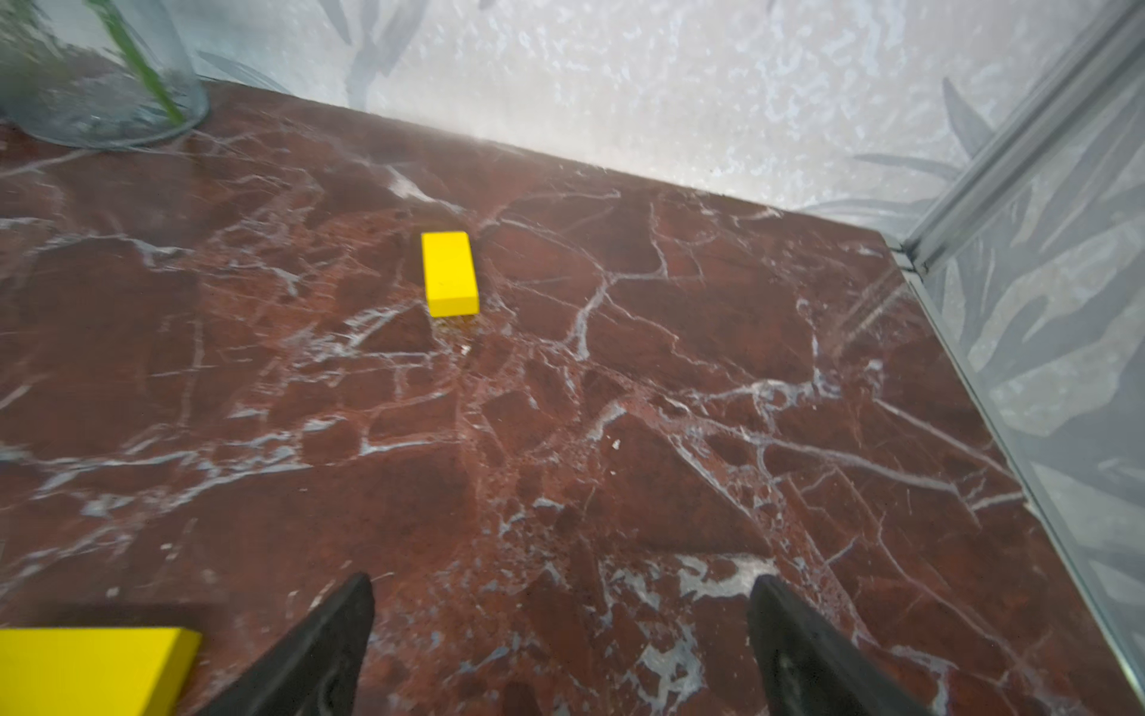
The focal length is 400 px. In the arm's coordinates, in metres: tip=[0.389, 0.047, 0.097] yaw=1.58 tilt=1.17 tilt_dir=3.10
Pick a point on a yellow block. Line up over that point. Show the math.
Yellow block: pixel (451, 281)
Spot straight below the gripper: (534, 645)
Gap right in the image ≈ -0.063 m
Gap up in the image ≈ 0.175 m
Image right, in the arm's axes = (cos(yaw), sin(yaw)) = (cos(1.58), sin(1.58)) = (-0.009, 1.000)
Image up, in the arm's axes = (-sin(yaw), cos(yaw)) = (-1.000, -0.009)
Move = gap right × image right + gap up × image up = -0.063 × (-0.009, 1.000) + 0.175 × (-1.000, -0.009) = (-0.174, -0.065) m
New position = tip + move = (0.389, 0.047) + (-0.174, -0.065) = (0.215, -0.018) m
Distance to move = √((-0.174)² + (-0.065)²) = 0.186 m
Lined up already (within 0.02 m)? 0.186 ≥ 0.02, so no
